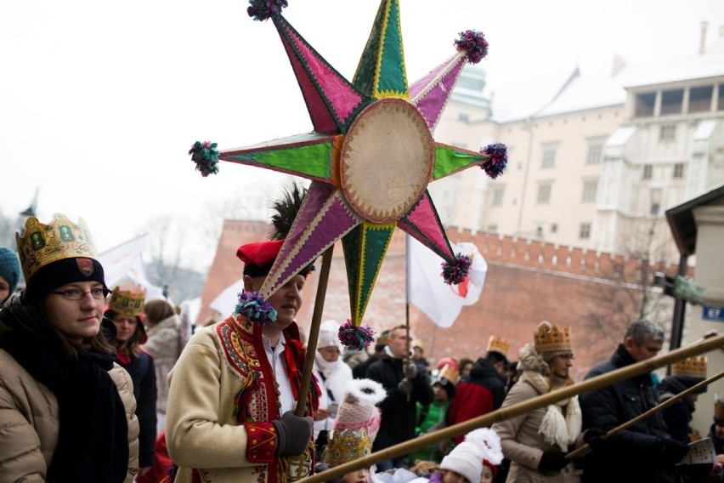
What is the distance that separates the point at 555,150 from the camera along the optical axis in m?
58.0

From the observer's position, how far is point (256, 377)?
254cm

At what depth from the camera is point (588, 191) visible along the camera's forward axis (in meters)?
55.2

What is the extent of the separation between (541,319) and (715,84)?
24013 mm

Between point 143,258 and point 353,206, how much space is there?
8863 millimetres

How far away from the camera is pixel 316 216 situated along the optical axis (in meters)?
2.54

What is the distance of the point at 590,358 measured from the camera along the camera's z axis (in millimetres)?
35062

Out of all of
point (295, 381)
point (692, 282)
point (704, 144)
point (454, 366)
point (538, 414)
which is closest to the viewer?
point (295, 381)

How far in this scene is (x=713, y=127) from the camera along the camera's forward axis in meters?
47.4

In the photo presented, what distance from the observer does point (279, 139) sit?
2477 mm

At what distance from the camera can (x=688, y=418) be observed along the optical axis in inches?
219

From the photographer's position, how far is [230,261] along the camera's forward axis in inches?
1666

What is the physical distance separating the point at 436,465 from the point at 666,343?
37650mm

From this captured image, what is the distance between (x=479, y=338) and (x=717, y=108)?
2544 cm

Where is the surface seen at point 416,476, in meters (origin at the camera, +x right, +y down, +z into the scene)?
(0.31, 1.35, 4.23)

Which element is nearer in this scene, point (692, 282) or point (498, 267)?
point (692, 282)

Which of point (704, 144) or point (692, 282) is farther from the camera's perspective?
point (704, 144)

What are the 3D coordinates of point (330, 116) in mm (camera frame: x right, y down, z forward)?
(-106, -427, 2529)

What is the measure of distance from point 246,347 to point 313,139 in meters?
0.76

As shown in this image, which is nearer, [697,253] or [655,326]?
[655,326]

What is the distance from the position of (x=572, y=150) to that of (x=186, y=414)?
5720 cm

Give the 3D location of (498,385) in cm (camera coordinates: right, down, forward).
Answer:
(112, 118, 603)

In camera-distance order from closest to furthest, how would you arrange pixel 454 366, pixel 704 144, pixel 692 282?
pixel 454 366 < pixel 692 282 < pixel 704 144
